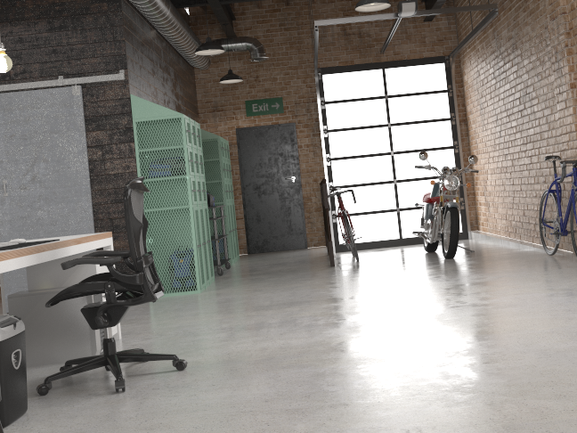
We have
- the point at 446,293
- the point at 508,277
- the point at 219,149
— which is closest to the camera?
the point at 446,293

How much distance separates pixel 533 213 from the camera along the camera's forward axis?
9516 millimetres

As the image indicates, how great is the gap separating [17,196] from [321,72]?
630cm

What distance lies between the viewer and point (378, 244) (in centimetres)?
1312

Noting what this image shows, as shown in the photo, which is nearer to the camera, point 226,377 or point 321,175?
point 226,377

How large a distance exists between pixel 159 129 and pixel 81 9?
146cm

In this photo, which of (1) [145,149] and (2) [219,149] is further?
(2) [219,149]

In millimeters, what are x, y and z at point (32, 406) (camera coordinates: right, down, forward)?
(-1247, 924, 3994)

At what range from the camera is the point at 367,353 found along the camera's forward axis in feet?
14.3

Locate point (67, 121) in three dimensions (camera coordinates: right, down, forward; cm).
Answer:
(-225, -97, 812)

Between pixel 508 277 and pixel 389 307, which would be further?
pixel 508 277

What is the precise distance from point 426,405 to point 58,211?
228 inches

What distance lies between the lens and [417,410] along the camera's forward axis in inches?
125

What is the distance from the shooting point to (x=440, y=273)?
7.61m

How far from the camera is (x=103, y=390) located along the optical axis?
4.17 meters

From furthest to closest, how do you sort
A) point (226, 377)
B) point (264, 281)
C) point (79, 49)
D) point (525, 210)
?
point (525, 210) > point (264, 281) > point (79, 49) > point (226, 377)

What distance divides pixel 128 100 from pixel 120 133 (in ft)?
1.14

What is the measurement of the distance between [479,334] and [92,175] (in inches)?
193

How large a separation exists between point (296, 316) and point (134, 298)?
191 centimetres

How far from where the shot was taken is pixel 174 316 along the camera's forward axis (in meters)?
6.64

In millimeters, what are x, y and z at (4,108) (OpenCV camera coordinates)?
(-2895, -1107, 8141)

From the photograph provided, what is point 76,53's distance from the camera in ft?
26.7

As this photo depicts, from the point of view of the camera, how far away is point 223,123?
43.1ft
